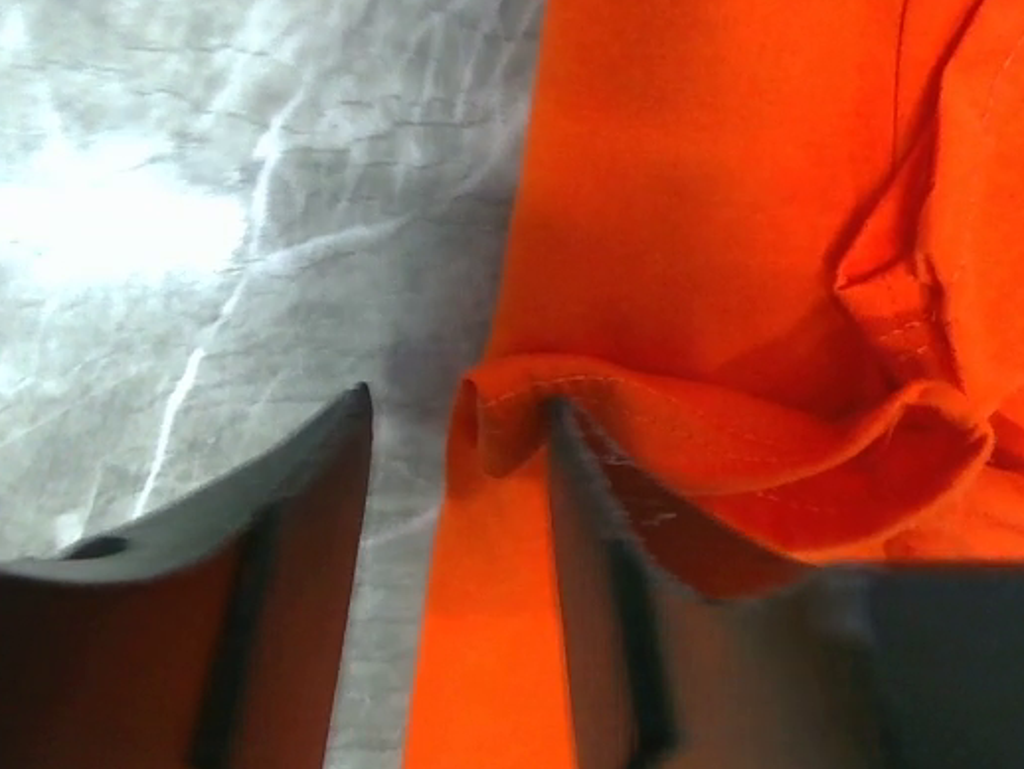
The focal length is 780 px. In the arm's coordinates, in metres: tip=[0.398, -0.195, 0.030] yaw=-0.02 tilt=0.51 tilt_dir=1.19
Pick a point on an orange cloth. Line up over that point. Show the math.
Orange cloth: pixel (815, 259)
Spot straight below the gripper: (452, 389)
Offset right in the picture ≈ 0.074 m
Offset up in the picture ≈ 0.024 m
Picture right, in the arm's axes = (cos(yaw), sin(yaw)) = (cos(-0.02), sin(-0.02)) = (1.000, -0.020)
Picture up, in the arm's axes = (-sin(yaw), cos(yaw)) = (0.020, 1.000)
Move = offset right × picture right + offset up × picture up = 0.074 × (1.000, -0.020) + 0.024 × (0.020, 1.000) = (0.074, 0.023) m
New position = tip + move = (0.398, -0.195) + (0.074, 0.023) = (0.472, -0.172) m
Distance to move = √(0.074² + 0.023²) = 0.077 m
Already lined up (within 0.02 m)? 0.077 ≥ 0.02, so no
